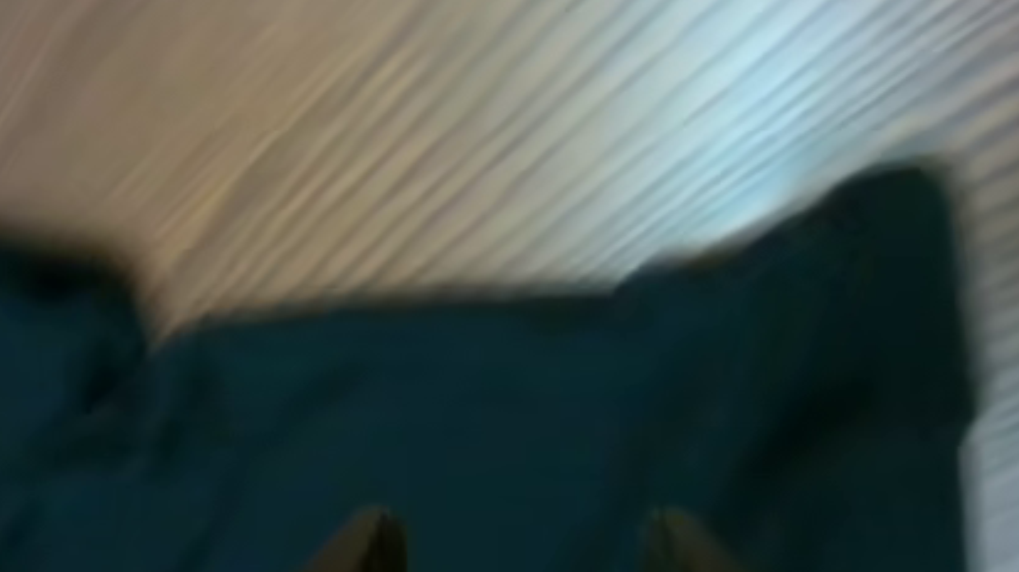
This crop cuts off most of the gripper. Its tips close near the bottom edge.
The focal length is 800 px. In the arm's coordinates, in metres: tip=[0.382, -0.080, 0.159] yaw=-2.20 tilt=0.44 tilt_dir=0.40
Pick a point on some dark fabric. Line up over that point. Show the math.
Dark fabric: at (122, 482)
Going straight down, the gripper lands at: (724, 265)
Error right in the picture ≈ -0.278 m
Error up in the picture ≈ -0.134 m
Picture right, in the arm's axes = (cos(yaw), sin(yaw)) = (cos(-2.20), sin(-2.20)) = (-0.589, -0.808)
Picture up, in the arm's axes = (-sin(yaw), cos(yaw)) = (0.808, -0.589)
Move = error right × picture right + error up × picture up = -0.278 × (-0.589, -0.808) + (-0.134) × (0.808, -0.589) = (0.055, 0.304) m
Goal = tip + move = (0.382, -0.080) + (0.055, 0.304) = (0.437, 0.224) m
Distance to move = √(0.055² + 0.304²) = 0.309 m
Lined up to begin with (within 0.02 m)? 0.309 ≥ 0.02, so no
